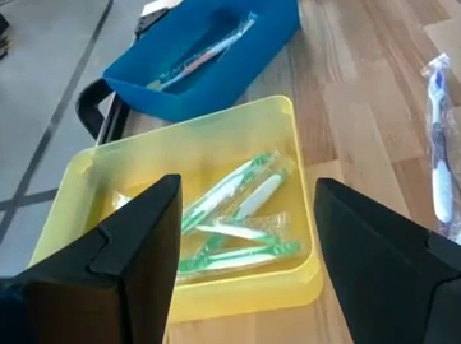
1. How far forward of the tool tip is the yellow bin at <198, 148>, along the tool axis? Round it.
32 centimeters
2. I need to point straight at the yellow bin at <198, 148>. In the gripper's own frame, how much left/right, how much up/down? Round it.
3 centimeters left, then 12 centimeters down
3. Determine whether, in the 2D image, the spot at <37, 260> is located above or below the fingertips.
below
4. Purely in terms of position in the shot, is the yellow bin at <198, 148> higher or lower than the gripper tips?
higher
